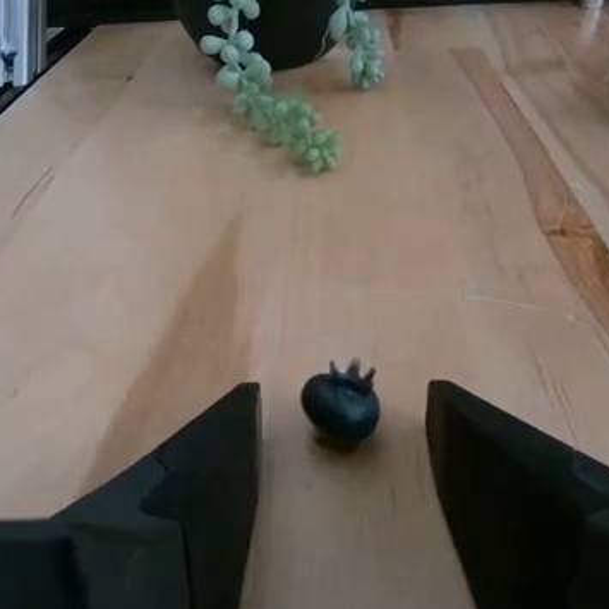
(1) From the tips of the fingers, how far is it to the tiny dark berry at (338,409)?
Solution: It's 0.6 centimetres.
